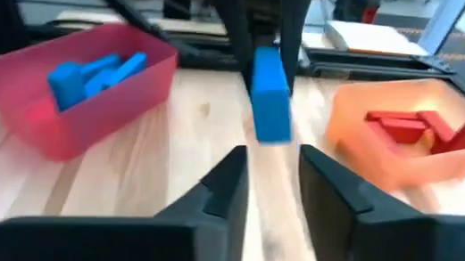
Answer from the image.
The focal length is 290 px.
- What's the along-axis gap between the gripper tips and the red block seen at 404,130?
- approximately 9.9 in
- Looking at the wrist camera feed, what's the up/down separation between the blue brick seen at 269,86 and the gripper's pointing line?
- up 1.0 in
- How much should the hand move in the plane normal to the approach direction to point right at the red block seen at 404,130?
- right 8.0 in / down 4.1 in
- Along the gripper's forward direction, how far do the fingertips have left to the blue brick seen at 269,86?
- approximately 0.4 in
